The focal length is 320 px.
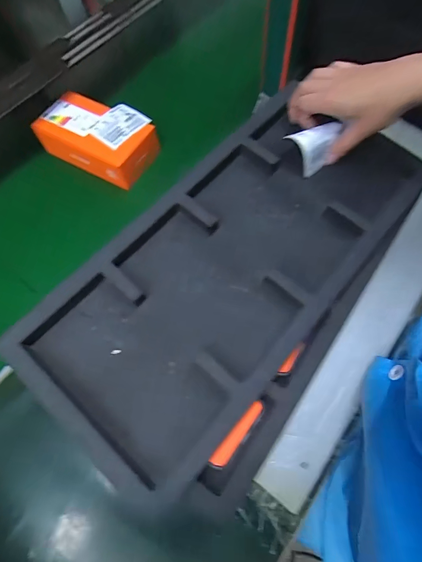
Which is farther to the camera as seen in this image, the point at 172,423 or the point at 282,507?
the point at 282,507

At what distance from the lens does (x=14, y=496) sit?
37.9 centimetres

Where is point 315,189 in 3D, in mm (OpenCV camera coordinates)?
(129, -113, 391)

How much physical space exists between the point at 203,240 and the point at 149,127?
25.8 cm

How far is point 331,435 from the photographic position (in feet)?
1.303

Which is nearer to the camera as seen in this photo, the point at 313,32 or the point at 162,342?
the point at 162,342

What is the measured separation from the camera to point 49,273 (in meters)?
0.661

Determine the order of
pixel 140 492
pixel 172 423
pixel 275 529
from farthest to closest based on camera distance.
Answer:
1. pixel 275 529
2. pixel 172 423
3. pixel 140 492

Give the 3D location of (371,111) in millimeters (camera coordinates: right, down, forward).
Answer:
(170, -180, 338)

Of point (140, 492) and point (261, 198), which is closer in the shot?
point (140, 492)

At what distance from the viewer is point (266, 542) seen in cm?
36.0

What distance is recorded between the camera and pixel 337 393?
411 millimetres

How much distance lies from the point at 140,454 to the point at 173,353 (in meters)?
0.094

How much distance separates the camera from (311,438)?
39.6cm

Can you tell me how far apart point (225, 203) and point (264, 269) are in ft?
0.306

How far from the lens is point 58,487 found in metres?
0.409

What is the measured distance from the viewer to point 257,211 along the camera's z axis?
15.05 inches

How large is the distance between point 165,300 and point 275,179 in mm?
203

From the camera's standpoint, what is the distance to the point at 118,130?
51.7cm

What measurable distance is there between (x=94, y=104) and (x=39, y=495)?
1.956 feet

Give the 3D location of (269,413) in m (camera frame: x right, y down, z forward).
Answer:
(0.058, 0.132, 0.318)

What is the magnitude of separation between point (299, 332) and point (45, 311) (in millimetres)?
255

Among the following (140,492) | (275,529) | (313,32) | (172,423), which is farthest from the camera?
(313,32)
